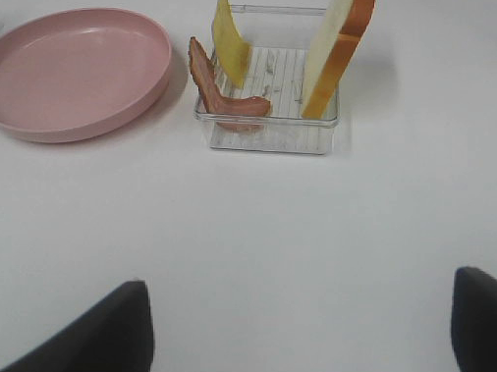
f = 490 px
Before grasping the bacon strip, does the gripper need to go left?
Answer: yes
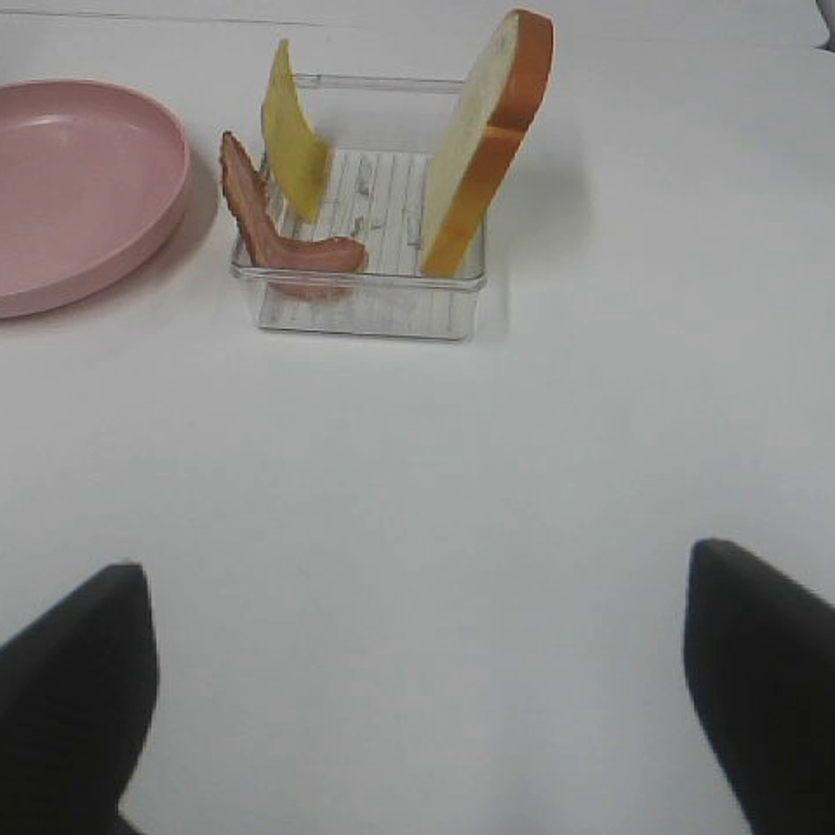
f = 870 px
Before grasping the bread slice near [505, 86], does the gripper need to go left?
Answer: no
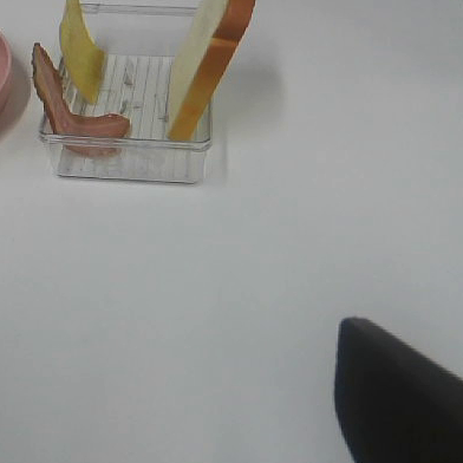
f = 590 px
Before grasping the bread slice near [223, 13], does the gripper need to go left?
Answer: no
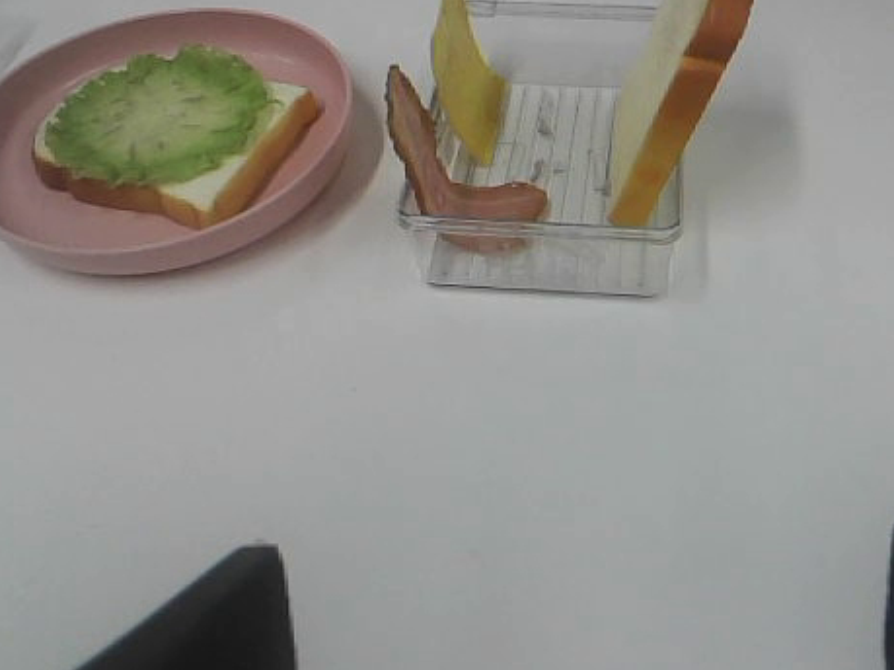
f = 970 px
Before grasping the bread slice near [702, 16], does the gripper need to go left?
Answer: no
